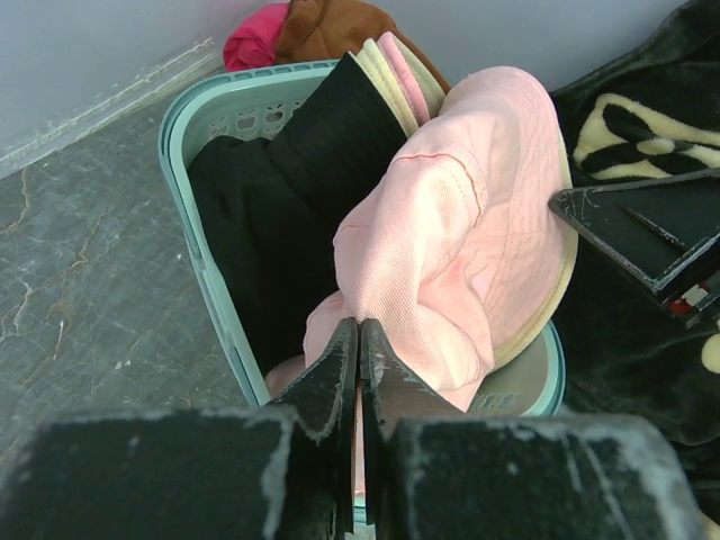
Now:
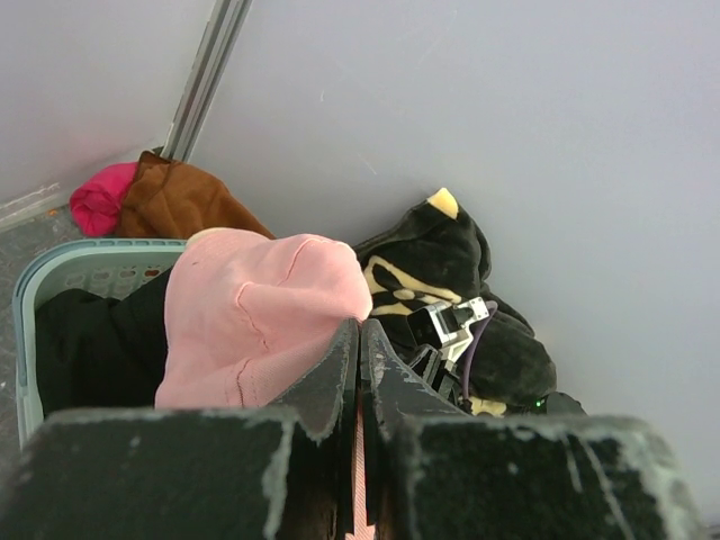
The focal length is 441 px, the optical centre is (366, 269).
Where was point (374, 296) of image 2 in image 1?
[601, 153]
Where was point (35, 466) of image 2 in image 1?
on the gripper
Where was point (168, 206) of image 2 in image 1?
[326, 49]
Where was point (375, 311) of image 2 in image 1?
[602, 173]
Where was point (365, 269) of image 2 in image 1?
[589, 115]
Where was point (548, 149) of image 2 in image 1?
out of view
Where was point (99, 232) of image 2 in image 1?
hidden
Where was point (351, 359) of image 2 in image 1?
on the gripper
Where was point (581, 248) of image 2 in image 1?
out of view
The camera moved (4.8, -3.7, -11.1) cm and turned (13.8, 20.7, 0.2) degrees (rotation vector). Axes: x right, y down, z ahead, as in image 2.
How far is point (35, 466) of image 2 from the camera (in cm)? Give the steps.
In image 1: it moves with the camera, so can't triangulate
Estimated depth ≈ 3.1 cm
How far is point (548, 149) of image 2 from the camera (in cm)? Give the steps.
In image 1: out of view, so can't triangulate
Estimated depth ≈ 52.1 cm
